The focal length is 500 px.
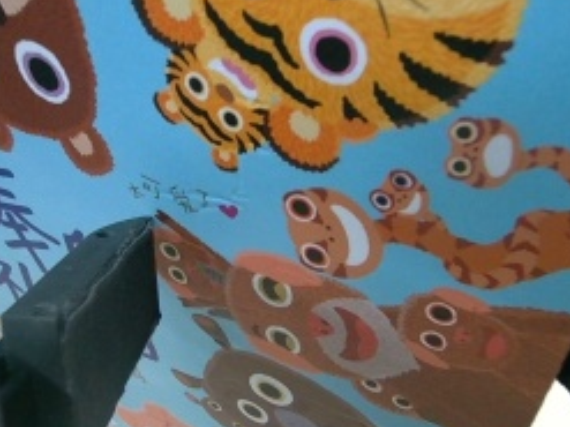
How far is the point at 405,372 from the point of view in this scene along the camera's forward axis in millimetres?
84

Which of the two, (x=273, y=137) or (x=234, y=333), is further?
(x=234, y=333)

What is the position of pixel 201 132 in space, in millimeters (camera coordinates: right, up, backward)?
(-12, 11, -70)

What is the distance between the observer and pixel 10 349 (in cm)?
6.3

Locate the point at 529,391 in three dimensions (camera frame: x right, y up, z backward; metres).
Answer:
(0.037, -0.027, -0.075)

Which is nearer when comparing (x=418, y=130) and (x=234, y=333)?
(x=418, y=130)

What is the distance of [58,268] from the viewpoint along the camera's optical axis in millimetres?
75

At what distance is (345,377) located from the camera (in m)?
0.092

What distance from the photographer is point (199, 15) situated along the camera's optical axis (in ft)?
0.193

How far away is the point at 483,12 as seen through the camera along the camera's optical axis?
0.046m

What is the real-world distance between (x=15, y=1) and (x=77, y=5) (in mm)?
11

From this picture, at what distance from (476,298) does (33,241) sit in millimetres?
96

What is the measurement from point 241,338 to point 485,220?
2.18 inches

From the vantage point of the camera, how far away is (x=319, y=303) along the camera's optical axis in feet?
0.269

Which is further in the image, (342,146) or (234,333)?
(234,333)

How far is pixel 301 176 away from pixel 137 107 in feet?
0.085

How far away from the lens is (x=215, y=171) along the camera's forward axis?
0.074 meters

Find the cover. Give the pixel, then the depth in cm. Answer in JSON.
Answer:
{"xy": [326, 109], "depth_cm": 5.9}
